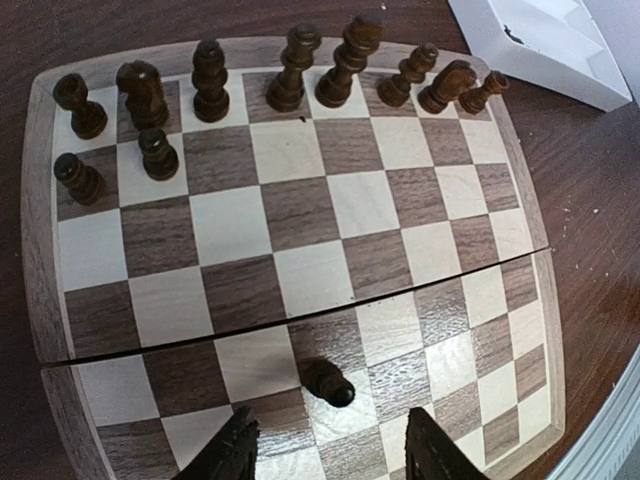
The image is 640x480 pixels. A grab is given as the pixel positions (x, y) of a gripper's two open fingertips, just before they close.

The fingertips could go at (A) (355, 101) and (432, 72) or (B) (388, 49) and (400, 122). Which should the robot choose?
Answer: B

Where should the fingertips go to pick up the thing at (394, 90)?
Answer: [[385, 42], [410, 134]]

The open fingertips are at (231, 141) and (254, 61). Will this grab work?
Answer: No

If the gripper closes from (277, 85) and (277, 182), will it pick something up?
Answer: No

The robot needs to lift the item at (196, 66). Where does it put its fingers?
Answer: [[175, 108], [244, 89]]

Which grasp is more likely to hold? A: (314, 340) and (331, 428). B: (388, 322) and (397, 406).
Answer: A

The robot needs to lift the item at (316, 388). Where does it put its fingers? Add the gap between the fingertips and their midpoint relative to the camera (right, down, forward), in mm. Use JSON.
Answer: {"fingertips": [[301, 417], [355, 351]], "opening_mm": 36, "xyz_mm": [0, 56, 132]}

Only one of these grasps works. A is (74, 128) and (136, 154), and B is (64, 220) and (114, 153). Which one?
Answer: B

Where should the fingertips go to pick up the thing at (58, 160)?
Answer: [[59, 219], [113, 149]]

